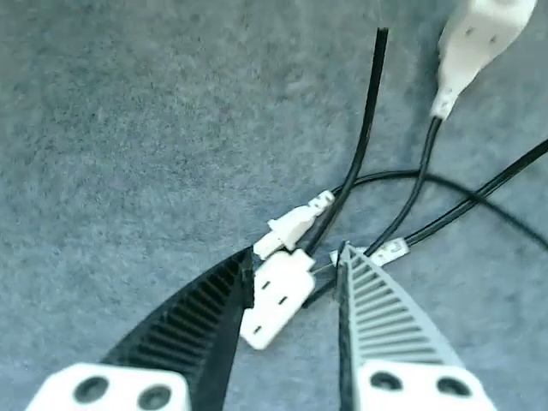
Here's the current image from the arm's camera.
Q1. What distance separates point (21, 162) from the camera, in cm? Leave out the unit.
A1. 25.4

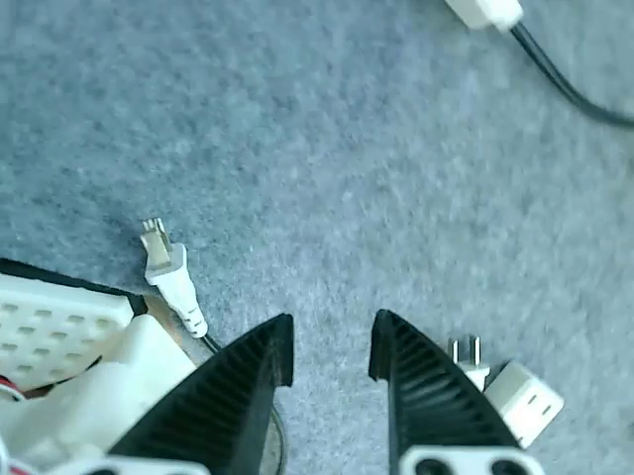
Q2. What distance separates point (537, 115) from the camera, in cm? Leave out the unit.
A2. 20.6

